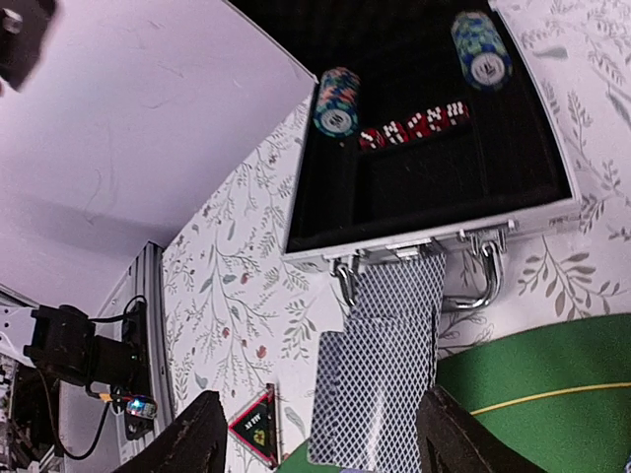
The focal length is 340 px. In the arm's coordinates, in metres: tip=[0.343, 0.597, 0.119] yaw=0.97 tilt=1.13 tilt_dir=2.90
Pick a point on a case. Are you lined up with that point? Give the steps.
Case: pixel (478, 186)
Going straight down, the gripper lands at: (436, 406)
Gap right in the image ≈ 0.057 m
Gap up in the image ≈ 0.125 m
Image right, in the arm's axes = (cos(yaw), sin(yaw)) = (cos(0.97), sin(0.97)) = (0.565, 0.825)
Image up, in the arm's axes = (-sin(yaw), cos(yaw)) = (-0.825, 0.565)
Move = gap right × image right + gap up × image up = 0.057 × (0.565, 0.825) + 0.125 × (-0.825, 0.565) = (-0.071, 0.118) m
Target = tip + move = (0.343, 0.597) + (-0.071, 0.118) = (0.272, 0.715) m
Length of the move = √((-0.071)² + 0.118²) = 0.138 m
Lined up (within 0.02 m)? 0.138 ≥ 0.02, so no
